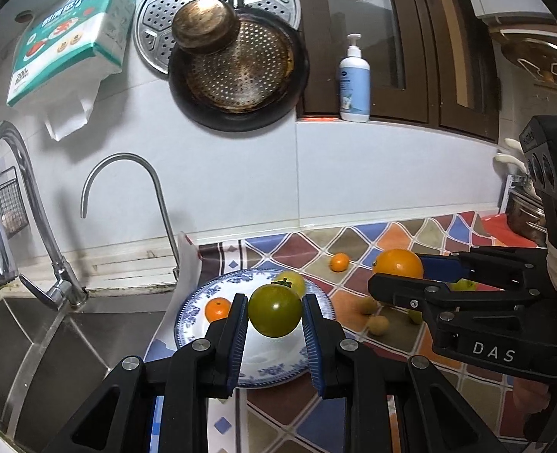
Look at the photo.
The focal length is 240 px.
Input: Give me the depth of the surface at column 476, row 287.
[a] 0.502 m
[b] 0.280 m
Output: [b]
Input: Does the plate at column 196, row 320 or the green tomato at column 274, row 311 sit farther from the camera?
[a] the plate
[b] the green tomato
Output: [a]
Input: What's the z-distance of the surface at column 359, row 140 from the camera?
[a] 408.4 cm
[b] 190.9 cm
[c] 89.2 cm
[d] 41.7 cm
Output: [d]
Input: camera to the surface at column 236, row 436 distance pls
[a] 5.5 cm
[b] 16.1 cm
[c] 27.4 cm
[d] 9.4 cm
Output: [b]
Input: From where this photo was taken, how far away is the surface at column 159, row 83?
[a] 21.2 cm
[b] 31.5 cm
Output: [b]
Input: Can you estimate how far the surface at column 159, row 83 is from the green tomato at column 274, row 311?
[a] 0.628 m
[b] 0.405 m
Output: [b]
